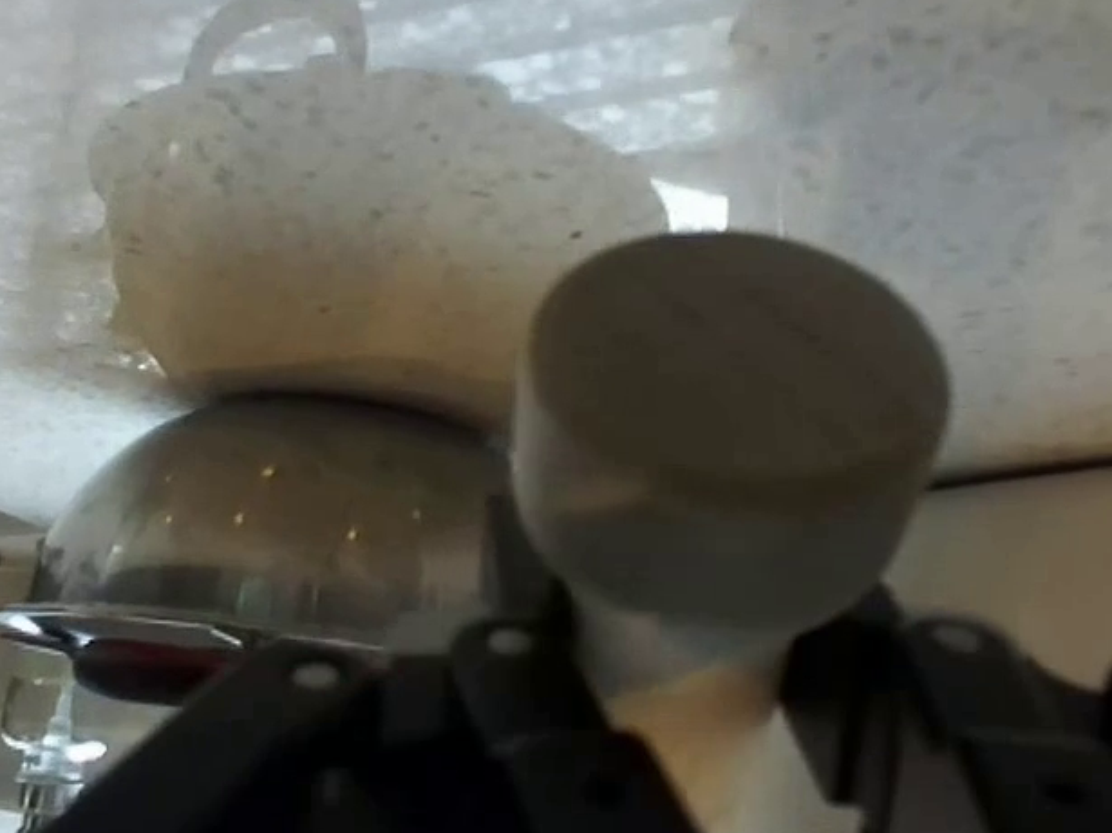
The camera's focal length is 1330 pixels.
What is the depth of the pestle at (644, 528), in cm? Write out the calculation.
Real size: about 3.4 cm
Opposite edges: (517, 502), (880, 578)
Apparent size = sqrt((880 - 517)^2 + (578 - 502)^2) = 371 px
Distance from the camera = focal length * real size / apparent size = 1330 * 3.4 / 371 = 12.2 cm
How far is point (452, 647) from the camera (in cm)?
12.6
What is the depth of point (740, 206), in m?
0.239
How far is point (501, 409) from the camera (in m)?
0.389
